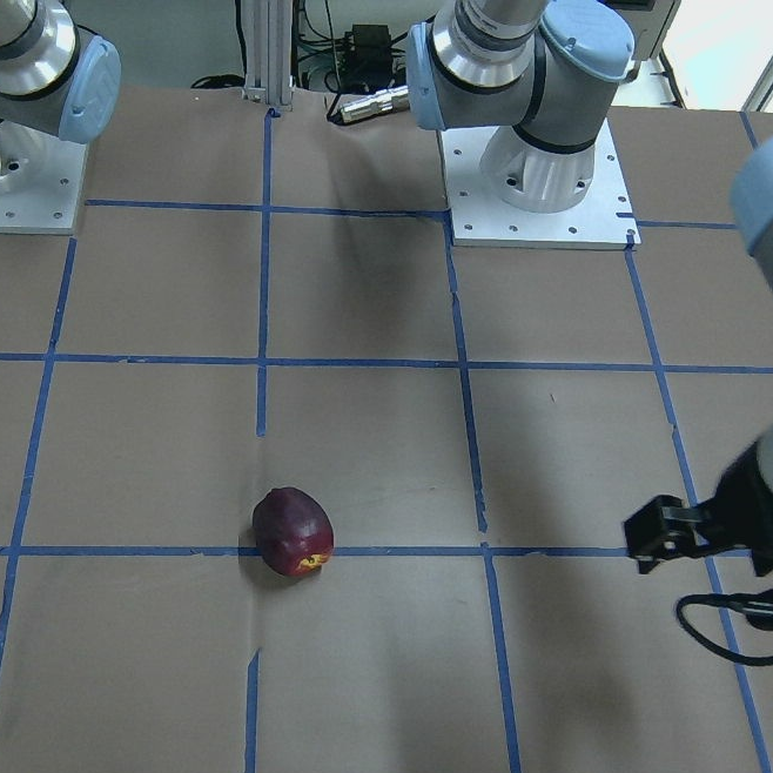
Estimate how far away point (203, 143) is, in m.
1.146
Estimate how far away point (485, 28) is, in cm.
82.6
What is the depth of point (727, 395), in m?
0.982
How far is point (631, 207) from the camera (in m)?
1.116
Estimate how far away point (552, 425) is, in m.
0.943
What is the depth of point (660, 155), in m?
1.176
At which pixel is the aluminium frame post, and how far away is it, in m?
(269, 22), 1.088 m
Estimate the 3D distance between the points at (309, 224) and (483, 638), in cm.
57.8
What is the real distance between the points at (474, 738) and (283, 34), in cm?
91.2
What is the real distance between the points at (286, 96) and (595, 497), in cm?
71.6
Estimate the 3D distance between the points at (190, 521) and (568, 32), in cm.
68.6
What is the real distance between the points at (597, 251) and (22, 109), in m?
0.727
